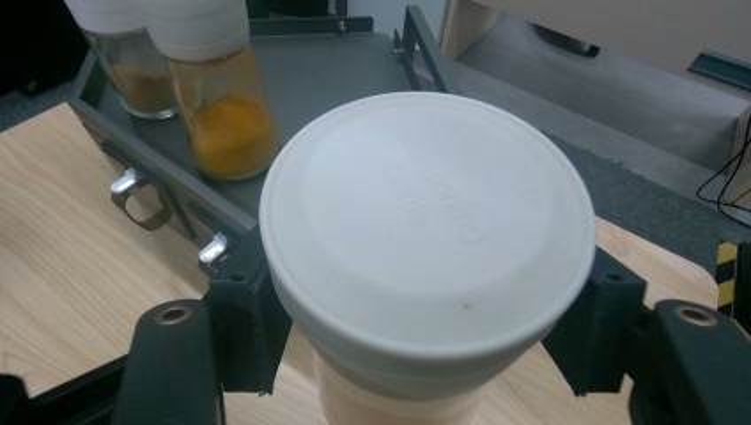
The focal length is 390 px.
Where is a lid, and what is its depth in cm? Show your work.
Location: (429, 216)
Edges: (312, 122), (532, 342)
Size in the image = sqrt((532 - 312)^2 + (342 - 122)^2) = 311 px
Actual size ≈ 5.6 cm
Distance from the camera = focal length * actual size / size in the image = 390 * 5.6 / 311 = 7.0 cm
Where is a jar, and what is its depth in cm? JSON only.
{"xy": [199, 32], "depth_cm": 19.3}
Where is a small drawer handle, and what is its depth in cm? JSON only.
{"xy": [126, 186], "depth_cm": 28.9}
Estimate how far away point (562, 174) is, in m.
0.071
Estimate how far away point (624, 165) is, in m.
1.312
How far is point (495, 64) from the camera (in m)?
1.657
